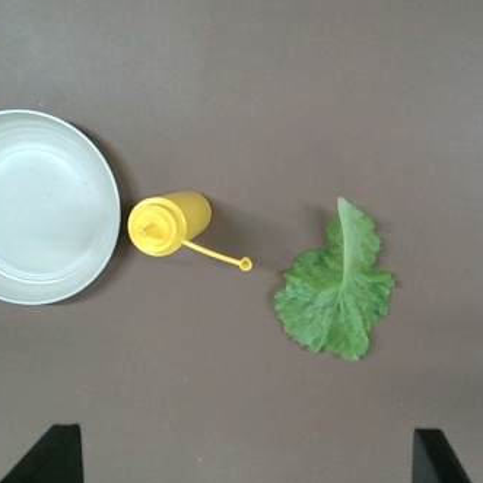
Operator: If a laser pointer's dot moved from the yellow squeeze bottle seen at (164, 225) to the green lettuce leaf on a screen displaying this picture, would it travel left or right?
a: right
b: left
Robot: a
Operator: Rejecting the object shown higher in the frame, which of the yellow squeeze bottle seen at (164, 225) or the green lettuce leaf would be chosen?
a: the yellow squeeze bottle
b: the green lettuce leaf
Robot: b
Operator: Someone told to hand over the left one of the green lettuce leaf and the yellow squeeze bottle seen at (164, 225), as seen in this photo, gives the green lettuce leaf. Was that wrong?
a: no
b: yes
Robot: b
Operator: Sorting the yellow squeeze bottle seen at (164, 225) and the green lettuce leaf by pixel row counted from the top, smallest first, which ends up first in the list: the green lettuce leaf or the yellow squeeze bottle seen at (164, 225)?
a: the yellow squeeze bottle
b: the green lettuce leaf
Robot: a
